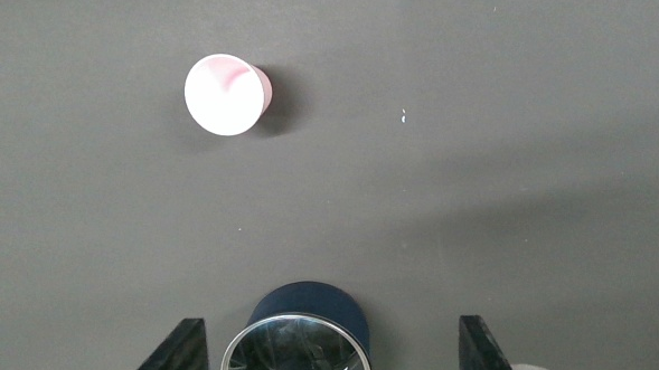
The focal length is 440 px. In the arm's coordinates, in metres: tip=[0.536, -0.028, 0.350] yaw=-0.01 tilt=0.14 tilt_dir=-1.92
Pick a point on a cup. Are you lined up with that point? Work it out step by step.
Cup: pixel (227, 92)
Spot straight below the gripper: (366, 169)
Offset right in the image ≈ -0.152 m
Offset up in the image ≈ 0.090 m
Image right, in the arm's axes = (cos(yaw), sin(yaw)) = (cos(-0.01), sin(-0.01)) = (1.000, -0.010)
Image up, in the arm's axes = (-sin(yaw), cos(yaw)) = (0.010, 1.000)
Move = offset right · image right + offset up · image up = -0.152 · (1.000, -0.010) + 0.090 · (0.010, 1.000) = (-0.151, 0.092) m
New position = tip + move = (0.536, -0.028) + (-0.151, 0.092) = (0.385, 0.064) m
Distance to move = √((-0.151)² + 0.092²) = 0.177 m
Lined up (within 0.02 m)? 0.177 ≥ 0.02, so no
